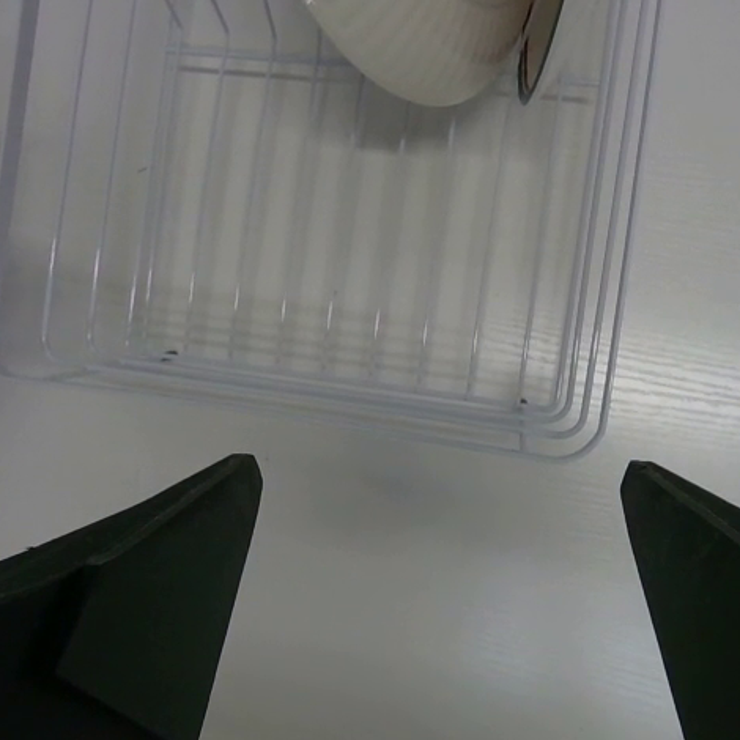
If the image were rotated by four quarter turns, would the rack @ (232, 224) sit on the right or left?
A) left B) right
A
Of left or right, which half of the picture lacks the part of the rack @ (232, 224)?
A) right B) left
A
